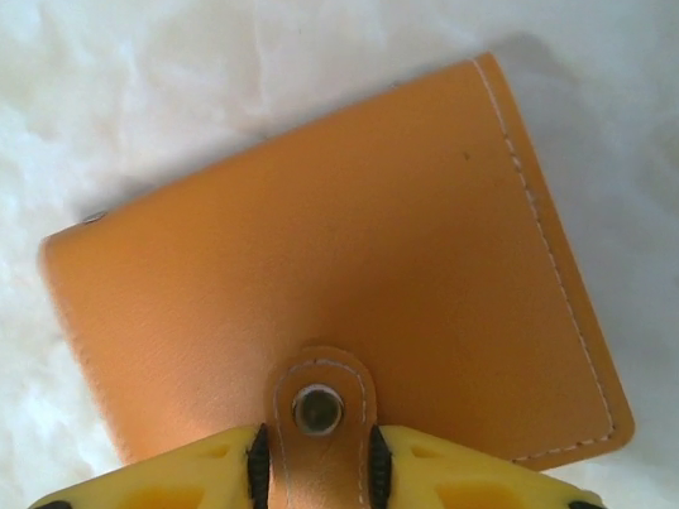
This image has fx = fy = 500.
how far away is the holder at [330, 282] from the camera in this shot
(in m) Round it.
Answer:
0.09 m
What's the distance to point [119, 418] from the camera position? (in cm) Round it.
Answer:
10 cm
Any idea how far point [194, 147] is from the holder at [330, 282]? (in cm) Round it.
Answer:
5 cm
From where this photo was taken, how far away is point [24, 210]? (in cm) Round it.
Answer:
13 cm
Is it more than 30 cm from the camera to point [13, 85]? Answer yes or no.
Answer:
no
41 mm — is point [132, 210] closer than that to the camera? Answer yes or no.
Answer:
no
